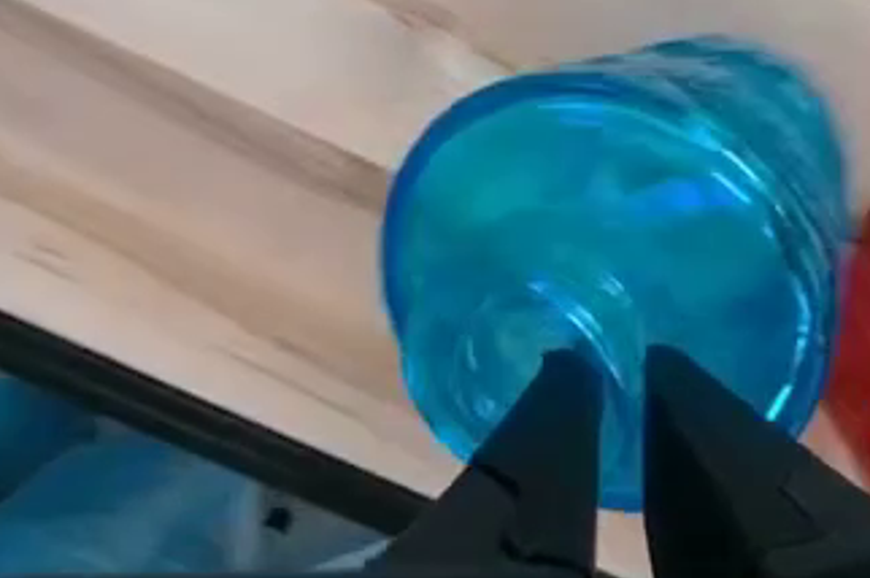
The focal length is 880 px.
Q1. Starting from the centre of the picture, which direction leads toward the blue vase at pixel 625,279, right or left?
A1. right

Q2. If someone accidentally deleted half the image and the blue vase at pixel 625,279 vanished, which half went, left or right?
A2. right

